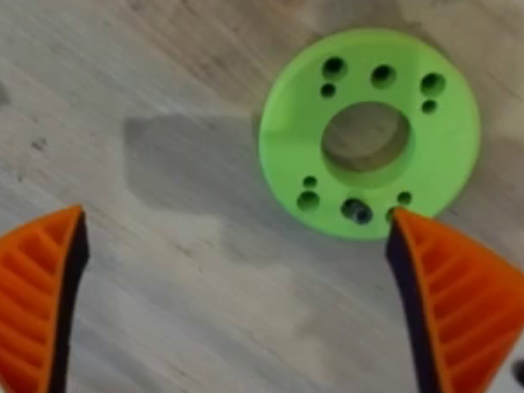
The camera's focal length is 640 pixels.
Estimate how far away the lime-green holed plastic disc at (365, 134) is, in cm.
26.5
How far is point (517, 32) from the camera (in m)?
0.262
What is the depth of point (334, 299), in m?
0.324
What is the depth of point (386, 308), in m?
0.324
